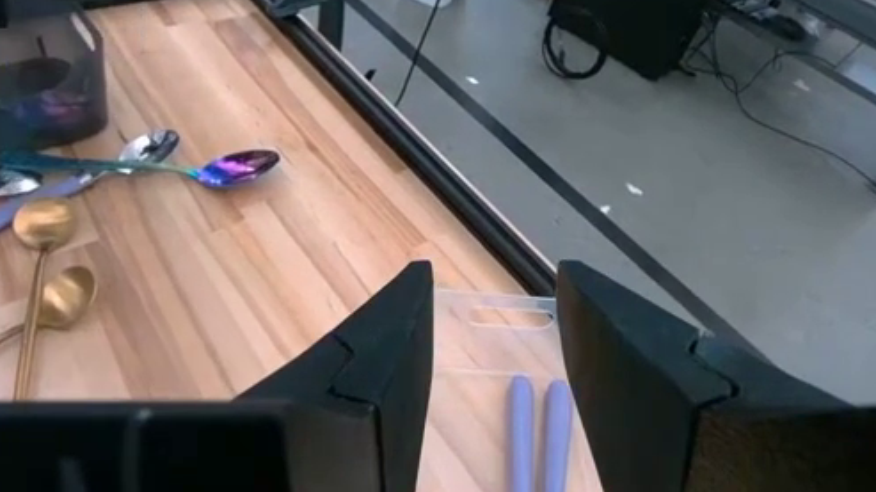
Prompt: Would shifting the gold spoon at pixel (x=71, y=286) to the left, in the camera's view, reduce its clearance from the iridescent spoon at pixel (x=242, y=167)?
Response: no

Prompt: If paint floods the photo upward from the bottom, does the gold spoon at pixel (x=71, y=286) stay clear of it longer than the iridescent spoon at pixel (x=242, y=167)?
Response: no

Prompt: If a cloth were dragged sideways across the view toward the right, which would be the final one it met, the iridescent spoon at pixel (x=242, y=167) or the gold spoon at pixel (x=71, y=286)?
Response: the iridescent spoon

